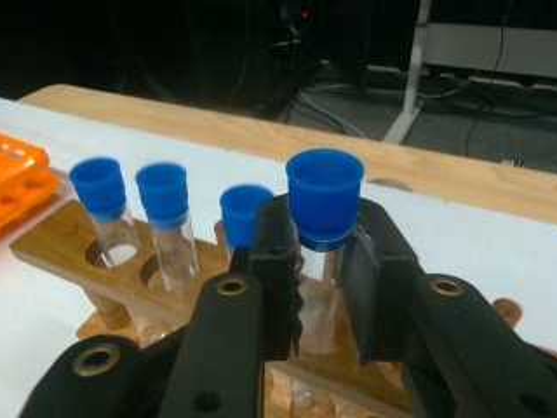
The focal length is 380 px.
<question>please estimate depth for the surface at <248, 337></question>
<answer>0.2 feet or so.</answer>
<question>please estimate depth for the surface at <437, 75></question>
<answer>6.4 feet or so.</answer>
<question>please estimate depth for the surface at <319, 18></question>
<answer>6.3 feet or so.</answer>
<question>please estimate depth for the surface at <345, 30></question>
<answer>5.4 feet or so.</answer>
